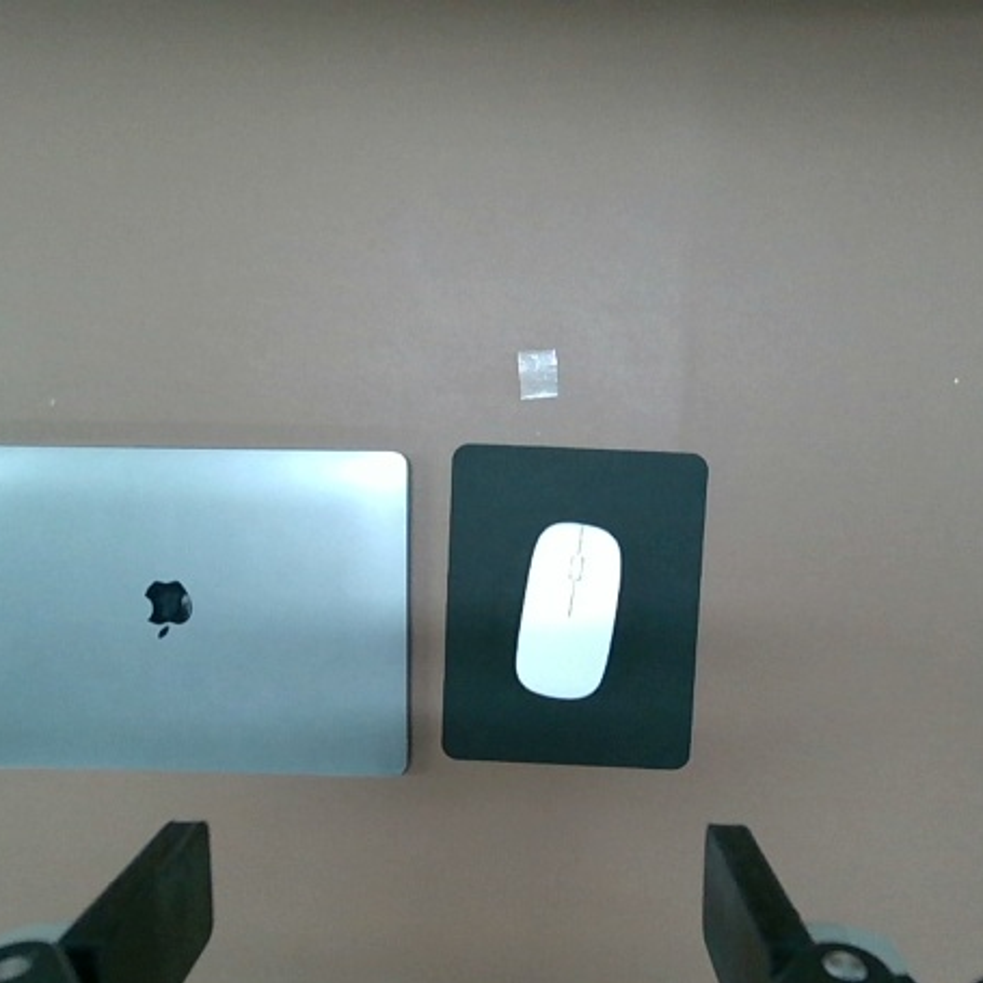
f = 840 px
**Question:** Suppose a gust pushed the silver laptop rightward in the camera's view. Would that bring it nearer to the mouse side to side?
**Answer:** yes

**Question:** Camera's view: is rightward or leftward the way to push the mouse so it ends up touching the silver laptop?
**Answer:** leftward

